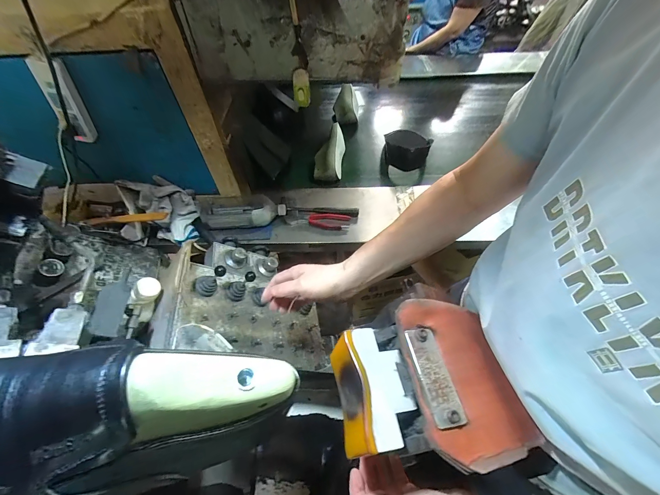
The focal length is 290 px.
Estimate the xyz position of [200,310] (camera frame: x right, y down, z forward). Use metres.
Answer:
(-0.246, 0.120, 0.557)

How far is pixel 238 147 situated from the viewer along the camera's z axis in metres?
0.958

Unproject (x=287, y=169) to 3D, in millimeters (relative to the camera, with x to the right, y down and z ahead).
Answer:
(-161, -297, 1115)

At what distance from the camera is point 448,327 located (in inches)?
11.99

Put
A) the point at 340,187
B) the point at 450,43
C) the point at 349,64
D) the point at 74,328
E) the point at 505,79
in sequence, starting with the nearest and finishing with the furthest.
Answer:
the point at 74,328
the point at 349,64
the point at 340,187
the point at 505,79
the point at 450,43

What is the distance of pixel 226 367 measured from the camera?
0.675 feet

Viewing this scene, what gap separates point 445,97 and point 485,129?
11.48 inches

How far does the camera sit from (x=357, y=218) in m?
0.876

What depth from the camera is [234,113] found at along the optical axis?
917 mm

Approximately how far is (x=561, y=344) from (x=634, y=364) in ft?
0.137

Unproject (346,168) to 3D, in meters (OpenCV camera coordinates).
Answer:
(0.068, -0.328, 1.217)

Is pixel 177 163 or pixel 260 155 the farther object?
pixel 260 155

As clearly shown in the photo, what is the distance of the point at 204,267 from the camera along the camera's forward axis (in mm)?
613

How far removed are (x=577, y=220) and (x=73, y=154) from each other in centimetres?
96.7

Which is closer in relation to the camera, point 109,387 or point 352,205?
point 109,387

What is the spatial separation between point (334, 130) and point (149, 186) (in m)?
0.623

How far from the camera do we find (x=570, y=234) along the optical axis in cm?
21.5

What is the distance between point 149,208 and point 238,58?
0.460m

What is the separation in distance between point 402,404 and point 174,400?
180 mm

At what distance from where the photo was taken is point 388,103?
1.394 meters

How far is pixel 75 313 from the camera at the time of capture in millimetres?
281

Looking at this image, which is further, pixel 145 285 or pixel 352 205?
pixel 352 205

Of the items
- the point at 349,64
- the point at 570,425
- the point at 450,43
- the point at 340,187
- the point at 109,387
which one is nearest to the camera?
the point at 109,387
